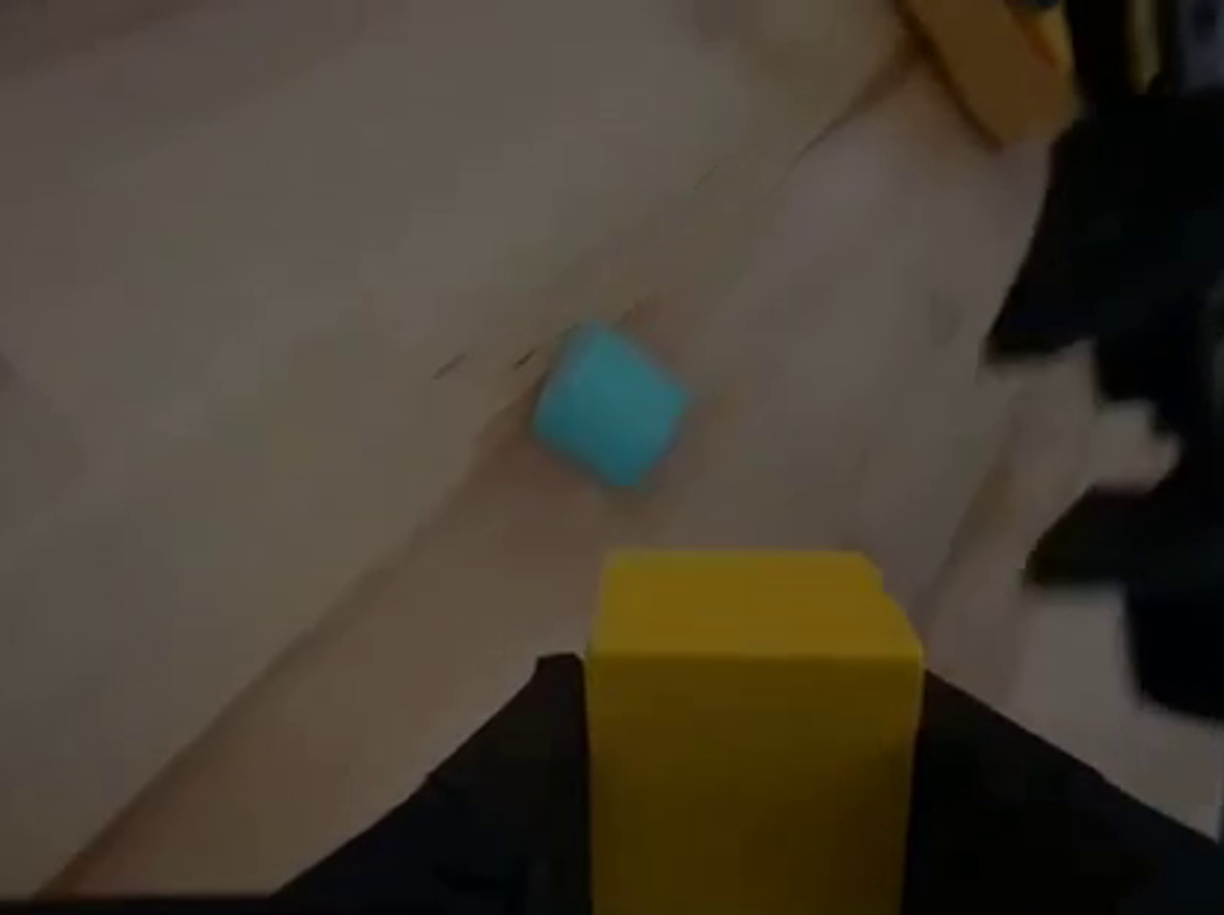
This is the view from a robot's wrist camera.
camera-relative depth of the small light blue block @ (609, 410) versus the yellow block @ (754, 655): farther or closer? Farther.
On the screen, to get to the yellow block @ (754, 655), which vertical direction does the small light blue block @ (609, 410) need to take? Down.
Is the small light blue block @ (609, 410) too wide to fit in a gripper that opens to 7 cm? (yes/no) No.
